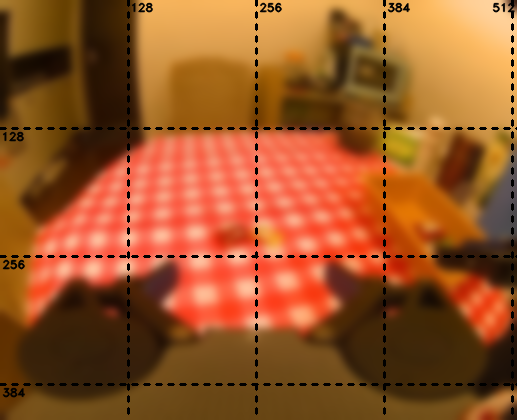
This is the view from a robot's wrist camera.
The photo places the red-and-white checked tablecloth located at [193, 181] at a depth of 486 millimetres.
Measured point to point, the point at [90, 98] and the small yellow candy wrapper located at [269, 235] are 3207 millimetres apart.
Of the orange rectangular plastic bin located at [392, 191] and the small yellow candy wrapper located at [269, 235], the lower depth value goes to the small yellow candy wrapper.
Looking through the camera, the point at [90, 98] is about 2365 millimetres away.
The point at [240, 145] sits 641 millimetres from the camera.
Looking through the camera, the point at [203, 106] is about 1149 millimetres away.
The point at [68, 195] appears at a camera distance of 1575 millimetres.
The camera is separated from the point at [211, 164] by 542 millimetres.
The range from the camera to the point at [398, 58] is 1109 millimetres.
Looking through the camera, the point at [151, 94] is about 1244 millimetres away.
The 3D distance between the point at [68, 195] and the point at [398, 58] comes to 2629 millimetres.
